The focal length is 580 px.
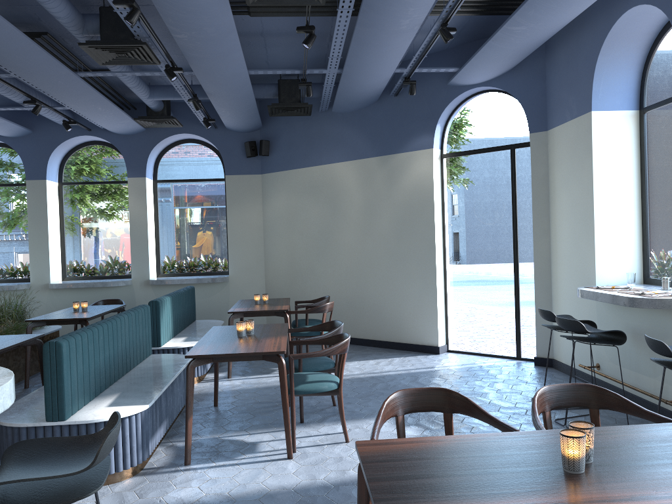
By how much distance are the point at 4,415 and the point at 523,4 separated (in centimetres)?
502

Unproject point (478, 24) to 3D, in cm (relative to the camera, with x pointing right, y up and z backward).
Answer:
(160, 256, -655)

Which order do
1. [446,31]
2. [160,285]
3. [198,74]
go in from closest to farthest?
[446,31]
[198,74]
[160,285]

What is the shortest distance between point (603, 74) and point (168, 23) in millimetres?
4029

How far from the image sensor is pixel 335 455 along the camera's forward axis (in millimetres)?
4100

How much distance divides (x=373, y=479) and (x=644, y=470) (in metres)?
0.85

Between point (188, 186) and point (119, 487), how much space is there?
705 cm

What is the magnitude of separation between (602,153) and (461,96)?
222 centimetres

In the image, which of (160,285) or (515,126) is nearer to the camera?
(515,126)

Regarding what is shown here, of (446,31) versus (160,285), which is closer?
(446,31)

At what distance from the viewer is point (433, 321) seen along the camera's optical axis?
25.0 ft

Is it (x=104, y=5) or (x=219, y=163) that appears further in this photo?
(x=219, y=163)

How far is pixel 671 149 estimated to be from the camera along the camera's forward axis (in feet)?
17.0

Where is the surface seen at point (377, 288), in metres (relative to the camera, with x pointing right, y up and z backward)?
(0.59, -0.51, -8.20)

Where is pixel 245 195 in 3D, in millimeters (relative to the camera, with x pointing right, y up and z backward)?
(-1516, 947, -9704)

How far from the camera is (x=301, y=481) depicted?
12.1ft

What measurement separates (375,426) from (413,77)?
6.12 m

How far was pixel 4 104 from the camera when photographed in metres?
9.34

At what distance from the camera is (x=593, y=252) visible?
5644 millimetres

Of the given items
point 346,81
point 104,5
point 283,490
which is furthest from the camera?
point 346,81

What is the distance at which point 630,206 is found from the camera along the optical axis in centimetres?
564

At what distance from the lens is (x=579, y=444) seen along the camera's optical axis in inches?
71.0

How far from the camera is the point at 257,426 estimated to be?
4808mm
